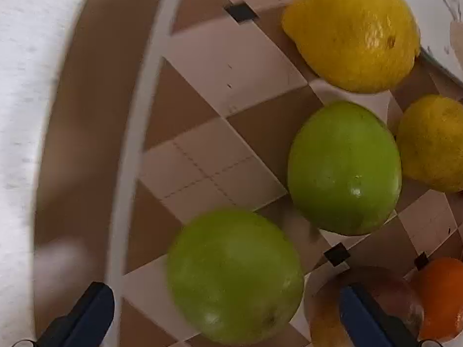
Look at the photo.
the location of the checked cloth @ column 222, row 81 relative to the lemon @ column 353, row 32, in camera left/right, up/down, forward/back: 6.2 centimeters to the left, 1.4 centimeters down and 4.0 centimeters forward
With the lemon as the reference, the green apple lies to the left in the picture.
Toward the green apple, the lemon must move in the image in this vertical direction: down.
